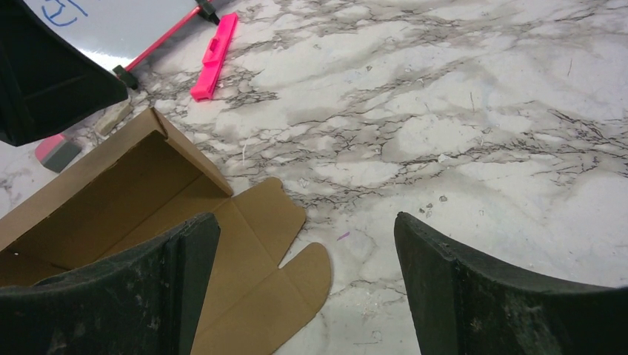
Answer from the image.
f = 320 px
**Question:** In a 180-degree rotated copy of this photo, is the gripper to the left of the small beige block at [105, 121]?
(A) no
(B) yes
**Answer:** (B) yes

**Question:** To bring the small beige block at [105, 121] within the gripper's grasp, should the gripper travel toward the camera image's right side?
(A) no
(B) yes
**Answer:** (A) no

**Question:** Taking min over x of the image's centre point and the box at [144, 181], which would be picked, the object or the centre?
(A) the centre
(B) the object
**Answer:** (B) the object

